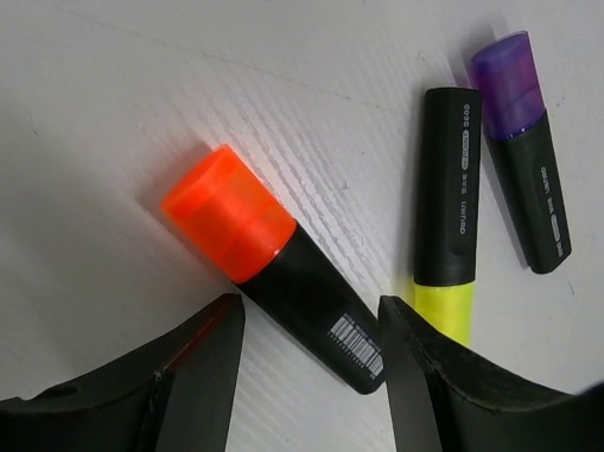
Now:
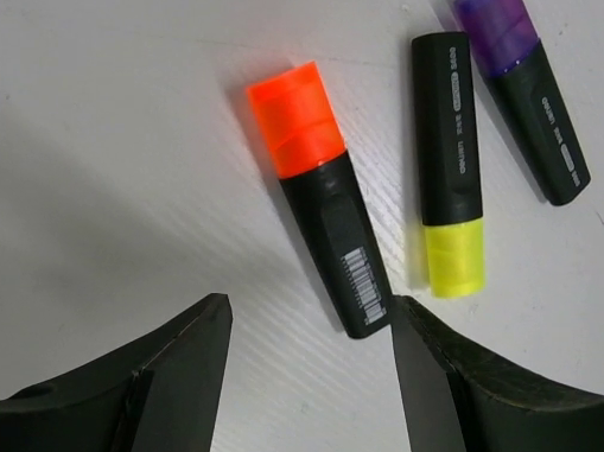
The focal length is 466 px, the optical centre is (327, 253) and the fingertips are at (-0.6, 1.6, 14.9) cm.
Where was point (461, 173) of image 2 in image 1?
[460, 234]
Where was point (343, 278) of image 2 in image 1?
[334, 347]
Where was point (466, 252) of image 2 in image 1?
[454, 315]
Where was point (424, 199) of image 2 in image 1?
[418, 256]
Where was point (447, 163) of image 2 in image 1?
[449, 221]
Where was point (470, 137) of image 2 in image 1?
[473, 197]
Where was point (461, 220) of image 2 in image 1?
[453, 282]
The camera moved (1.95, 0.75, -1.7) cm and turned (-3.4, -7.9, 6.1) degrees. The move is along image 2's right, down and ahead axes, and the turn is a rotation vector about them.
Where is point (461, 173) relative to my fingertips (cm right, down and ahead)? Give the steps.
In image 1: (460, 234)
Lens distortion: small
With the camera's turn undone = (460, 234) rotated by (3.4, 7.9, -6.1) degrees = (529, 186)
Parallax in x = 529 - 461 = 68 px
Pixels from centre = 529 - 327 = 202 px
Depth = (focal length * move right - pixels from centre * move ahead) / parallax = (466 * 1.95 - 202 * (-1.7)) / 68 = (908.7 - (-343.4)) / 68 = 1252.1 / 68 = 18.4 cm
Right of the camera = (x - centre x) * depth / focal length = (461 - 327) * 18.4 / 466 = 5.3 cm
Down from the camera = (y - centre y) * depth / focal length = (173 - 253) * 18.4 / 466 = -3.2 cm
Offset = (right, down, depth) - fingertips = (5.3, -3.2, 18.4) - (-0.6, 1.6, 14.9) = (5.9, -4.8, 3.5) cm
Between the fingers? no
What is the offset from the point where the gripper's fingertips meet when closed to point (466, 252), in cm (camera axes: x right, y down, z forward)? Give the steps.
In image 1: (454, 315)
Lens distortion: small
With the camera's turn undone = (454, 315) rotated by (3.4, 7.9, -6.1) degrees = (530, 271)
Parallax in x = 530 - 466 = 64 px
Pixels from centre = 530 - 327 = 203 px
Depth = (focal length * move right - pixels from centre * move ahead) / parallax = (466 * 1.95 - 203 * (-1.7)) / 64 = (908.7 - (-345.1)) / 64 = 1253.8 / 64 = 19.6 cm
Right of the camera = (x - centre x) * depth / focal length = (466 - 327) * 19.6 / 466 = 5.8 cm
Down from the camera = (y - centre y) * depth / focal length = (252 - 253) * 19.6 / 466 = 0.0 cm
Offset = (right, down, depth) - fingertips = (5.8, 0.0, 19.6) - (-0.6, 1.6, 14.9) = (6.4, -1.6, 4.7) cm
Between the fingers? no
